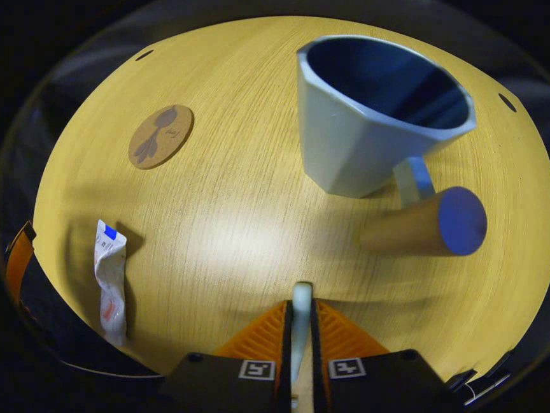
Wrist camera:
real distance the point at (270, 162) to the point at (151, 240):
5.1 inches
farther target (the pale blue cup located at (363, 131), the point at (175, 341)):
the point at (175, 341)
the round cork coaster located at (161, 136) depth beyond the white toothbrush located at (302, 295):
2.1 inches
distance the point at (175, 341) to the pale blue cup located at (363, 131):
9.0 inches
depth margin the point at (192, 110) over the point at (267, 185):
1.2 inches
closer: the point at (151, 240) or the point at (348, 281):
the point at (348, 281)
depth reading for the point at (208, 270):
5.8 inches
